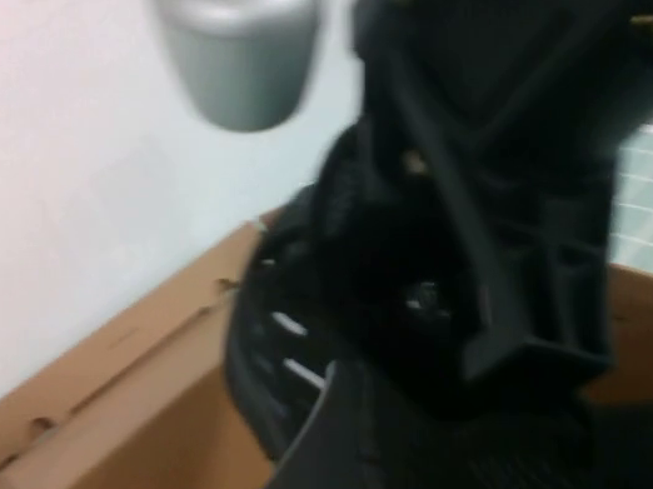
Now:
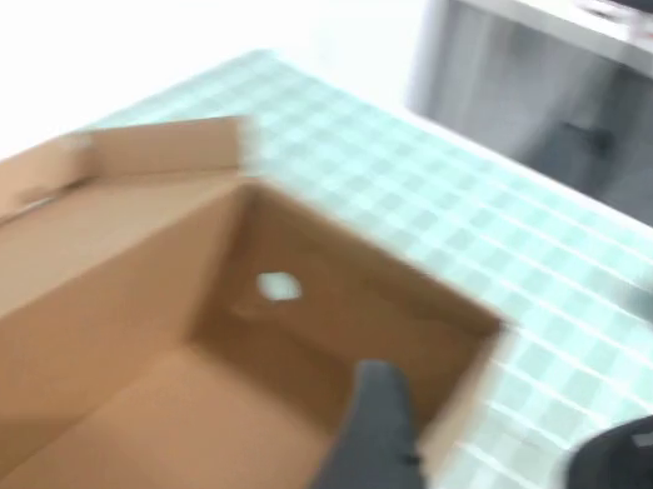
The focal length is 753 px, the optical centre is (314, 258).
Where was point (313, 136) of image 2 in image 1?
hidden
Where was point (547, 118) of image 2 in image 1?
out of view
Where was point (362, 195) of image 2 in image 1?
hidden
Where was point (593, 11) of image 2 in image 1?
out of view
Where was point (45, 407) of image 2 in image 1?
out of view
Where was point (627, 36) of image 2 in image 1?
out of view
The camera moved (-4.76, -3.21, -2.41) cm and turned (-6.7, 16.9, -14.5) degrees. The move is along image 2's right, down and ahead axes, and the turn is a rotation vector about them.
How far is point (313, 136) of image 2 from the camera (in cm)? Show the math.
Same point in image 1: hidden, so can't triangulate
Depth by eye ≈ 77.8 cm
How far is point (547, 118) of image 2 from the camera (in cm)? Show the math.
Same point in image 1: out of view, so can't triangulate
Depth by eye ≈ 150.8 cm
